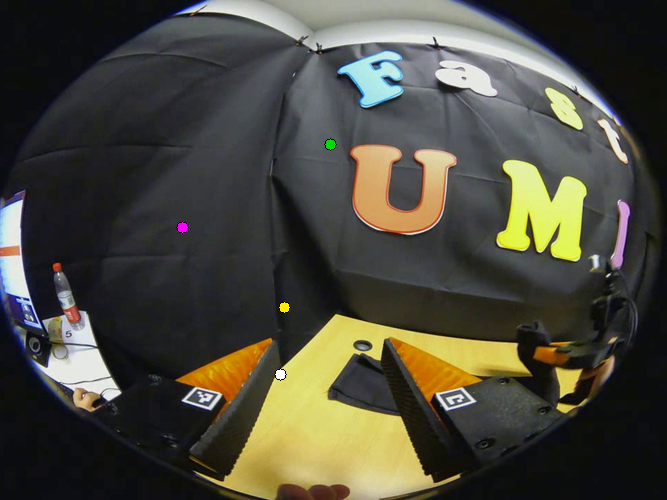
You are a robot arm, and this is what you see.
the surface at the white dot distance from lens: 411 mm
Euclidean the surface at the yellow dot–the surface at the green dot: 681 mm
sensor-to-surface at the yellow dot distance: 800 mm
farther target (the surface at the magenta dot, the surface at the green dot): The surface at the green dot
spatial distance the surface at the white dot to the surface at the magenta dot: 513 mm
